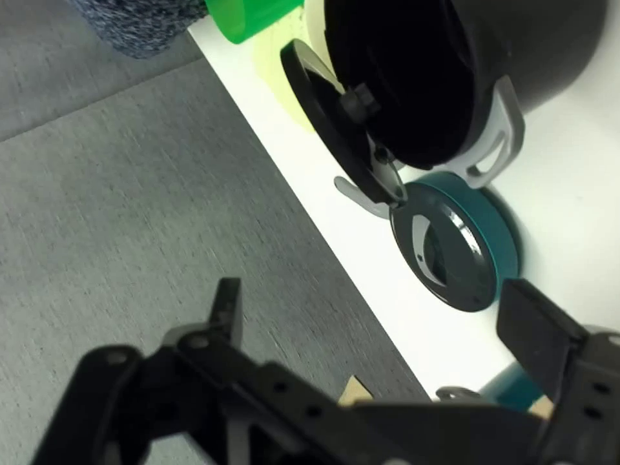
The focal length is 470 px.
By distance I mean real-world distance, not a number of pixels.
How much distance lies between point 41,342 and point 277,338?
414mm

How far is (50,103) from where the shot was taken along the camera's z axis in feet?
3.094

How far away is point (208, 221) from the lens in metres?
0.908

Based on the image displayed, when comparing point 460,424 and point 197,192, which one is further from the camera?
point 197,192

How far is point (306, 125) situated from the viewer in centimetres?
53.6

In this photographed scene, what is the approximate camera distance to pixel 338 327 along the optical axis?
2.894ft

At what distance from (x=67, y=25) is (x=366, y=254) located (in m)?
0.877

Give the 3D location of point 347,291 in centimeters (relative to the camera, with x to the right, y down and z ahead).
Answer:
(7.0, 11.2, 90.6)

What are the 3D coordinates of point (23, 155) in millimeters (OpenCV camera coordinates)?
(-567, -151, 900)

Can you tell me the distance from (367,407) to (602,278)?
26.2 cm

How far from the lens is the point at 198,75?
1015mm

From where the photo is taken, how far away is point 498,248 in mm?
335

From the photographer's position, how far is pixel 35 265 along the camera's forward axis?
836 mm

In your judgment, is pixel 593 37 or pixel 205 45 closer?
pixel 593 37

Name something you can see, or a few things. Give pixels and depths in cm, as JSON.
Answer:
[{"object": "teal pan", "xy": [448, 245], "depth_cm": 36.0}, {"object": "lid", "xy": [327, 132], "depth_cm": 24.1}]

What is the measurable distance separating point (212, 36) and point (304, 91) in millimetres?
477

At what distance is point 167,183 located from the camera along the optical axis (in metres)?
0.922
